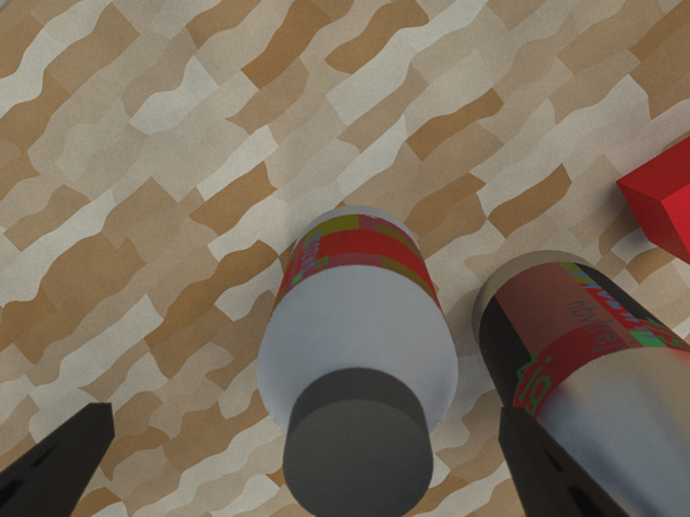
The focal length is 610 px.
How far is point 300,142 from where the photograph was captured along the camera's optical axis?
0.728 ft

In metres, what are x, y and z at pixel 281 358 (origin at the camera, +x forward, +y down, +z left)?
(0.144, 0.024, 0.015)

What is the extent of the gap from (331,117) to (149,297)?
0.330 feet

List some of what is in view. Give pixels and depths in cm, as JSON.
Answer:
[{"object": "bottle", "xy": [356, 366], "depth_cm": 13.1}]

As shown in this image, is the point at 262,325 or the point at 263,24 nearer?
the point at 263,24

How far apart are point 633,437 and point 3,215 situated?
8.83 inches

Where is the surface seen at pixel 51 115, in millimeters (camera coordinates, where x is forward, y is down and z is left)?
(220, -52, 106)

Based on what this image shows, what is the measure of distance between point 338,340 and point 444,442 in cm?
14.4

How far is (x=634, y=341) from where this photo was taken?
156mm

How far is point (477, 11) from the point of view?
8.18 inches

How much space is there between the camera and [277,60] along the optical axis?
0.700 feet

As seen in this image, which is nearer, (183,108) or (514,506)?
(183,108)

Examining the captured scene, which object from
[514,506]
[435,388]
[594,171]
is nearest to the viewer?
[435,388]

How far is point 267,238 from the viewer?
0.765 ft

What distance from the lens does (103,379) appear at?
9.94 inches

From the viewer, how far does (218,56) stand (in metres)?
0.213

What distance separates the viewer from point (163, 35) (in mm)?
212

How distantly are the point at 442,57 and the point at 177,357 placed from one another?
0.509 feet
